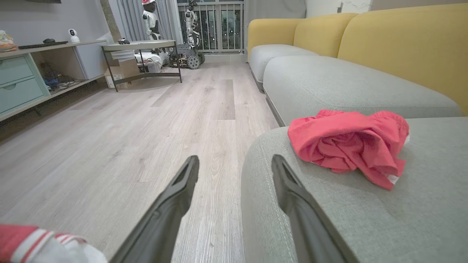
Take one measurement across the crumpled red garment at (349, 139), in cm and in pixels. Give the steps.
Physical size ≈ 10.4 cm
Edges: (338, 173), (358, 112)
Size in pixels = √((358 - 338)² + (173 - 112)²) = 64 px
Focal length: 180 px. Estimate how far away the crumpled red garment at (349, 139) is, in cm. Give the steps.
Distance = focal length × physical size / size in pixels = 180 × 10.4 / 64 = 29.2 cm
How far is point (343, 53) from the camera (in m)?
1.516
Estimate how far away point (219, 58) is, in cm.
370.2
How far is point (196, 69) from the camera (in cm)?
304.3
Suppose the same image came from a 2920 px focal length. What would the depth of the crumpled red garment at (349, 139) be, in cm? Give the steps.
Distance = focal length × physical size / size in pixels = 2920 × 10.4 / 64 = 474.5 cm
